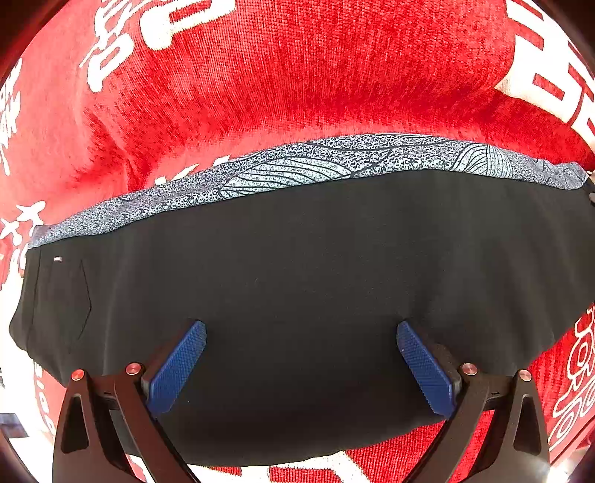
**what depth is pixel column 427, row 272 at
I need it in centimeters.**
Around 13.3 centimeters.

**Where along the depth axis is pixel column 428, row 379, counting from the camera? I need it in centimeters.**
Around 7.2 centimeters.

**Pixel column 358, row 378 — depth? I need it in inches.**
Around 4.7 inches.

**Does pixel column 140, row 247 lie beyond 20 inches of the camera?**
No.

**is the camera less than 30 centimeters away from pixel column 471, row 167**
Yes.

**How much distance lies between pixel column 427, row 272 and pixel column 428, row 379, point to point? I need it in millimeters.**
Around 80 millimeters.

